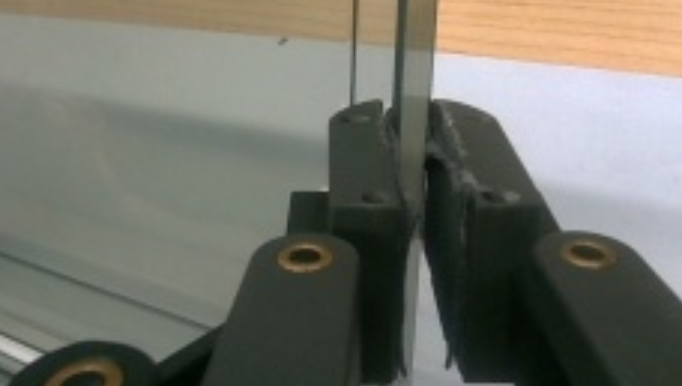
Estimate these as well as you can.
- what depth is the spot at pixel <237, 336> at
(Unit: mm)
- I'd estimate 66 millimetres.
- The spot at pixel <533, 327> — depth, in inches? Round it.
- Estimated at 3 inches.
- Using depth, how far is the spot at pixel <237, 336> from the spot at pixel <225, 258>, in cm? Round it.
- Around 12 centimetres, point to point.
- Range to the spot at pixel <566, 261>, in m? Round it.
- 0.08 metres, roughly.
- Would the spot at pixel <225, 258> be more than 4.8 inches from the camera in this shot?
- yes
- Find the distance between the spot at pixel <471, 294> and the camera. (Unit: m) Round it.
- That's 0.08 metres.
